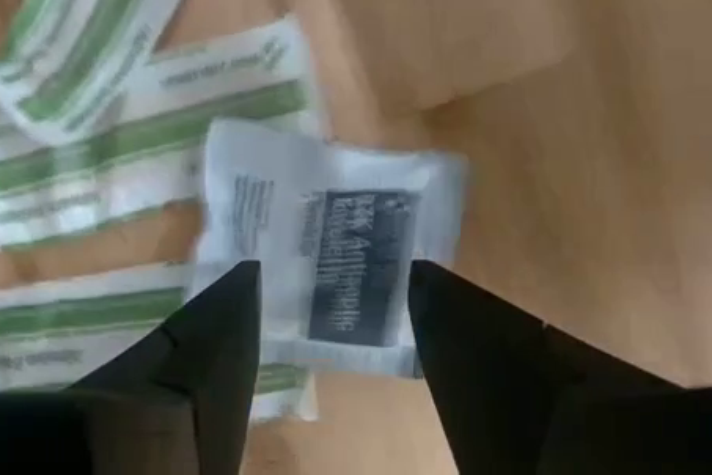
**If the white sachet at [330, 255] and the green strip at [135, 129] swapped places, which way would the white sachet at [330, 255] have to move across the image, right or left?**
Left

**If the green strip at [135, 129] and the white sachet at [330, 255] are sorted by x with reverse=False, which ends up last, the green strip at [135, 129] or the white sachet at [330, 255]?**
The white sachet

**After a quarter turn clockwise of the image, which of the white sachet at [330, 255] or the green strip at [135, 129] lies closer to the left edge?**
The white sachet

